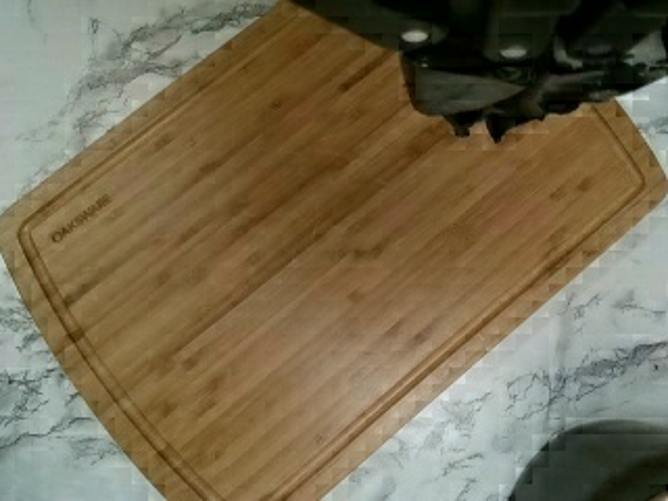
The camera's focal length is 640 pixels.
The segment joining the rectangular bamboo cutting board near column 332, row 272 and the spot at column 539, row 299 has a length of 14.6 centimetres.
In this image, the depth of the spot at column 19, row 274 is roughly 47.2 centimetres.
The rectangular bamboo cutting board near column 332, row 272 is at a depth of 45.1 centimetres.
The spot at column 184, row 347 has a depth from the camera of 45.0 centimetres.
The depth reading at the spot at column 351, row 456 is 43.6 centimetres.
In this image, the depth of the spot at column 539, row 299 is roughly 44.5 centimetres.
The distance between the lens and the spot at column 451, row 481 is 43.6 centimetres.
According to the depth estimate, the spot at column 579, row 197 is 44.9 centimetres from the camera.
